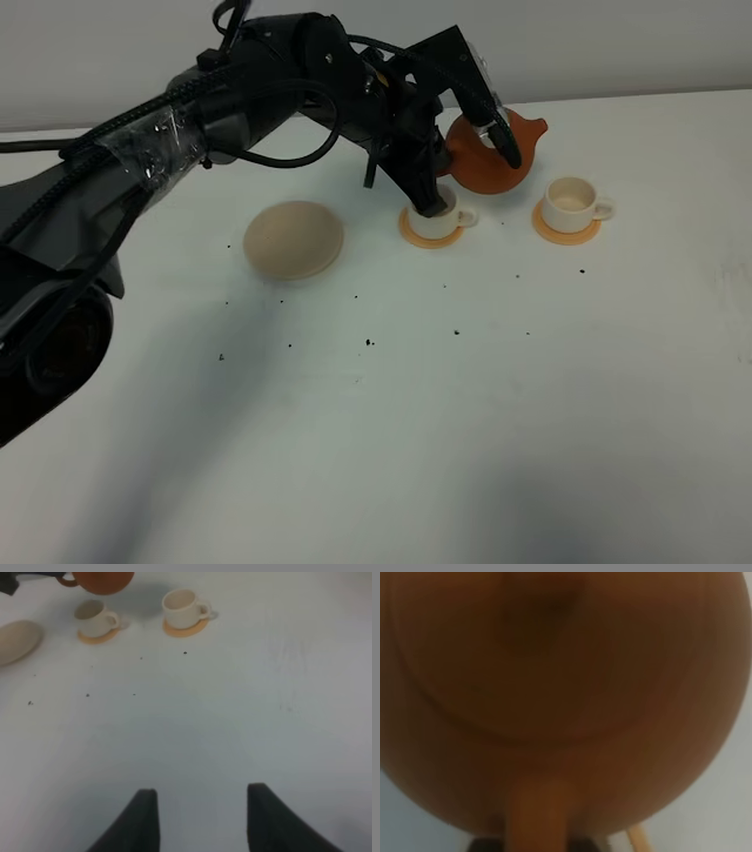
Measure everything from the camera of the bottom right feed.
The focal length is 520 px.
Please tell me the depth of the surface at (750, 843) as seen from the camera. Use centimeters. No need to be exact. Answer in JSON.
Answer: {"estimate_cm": 20}
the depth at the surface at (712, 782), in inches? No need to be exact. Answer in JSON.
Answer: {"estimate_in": 8}
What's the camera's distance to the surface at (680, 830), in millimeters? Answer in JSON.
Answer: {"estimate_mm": 202}
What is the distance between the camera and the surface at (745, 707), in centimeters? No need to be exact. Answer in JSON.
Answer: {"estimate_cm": 20}
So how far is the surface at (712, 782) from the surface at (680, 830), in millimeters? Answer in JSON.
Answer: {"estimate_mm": 21}
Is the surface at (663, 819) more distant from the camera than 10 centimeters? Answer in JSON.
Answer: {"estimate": true}
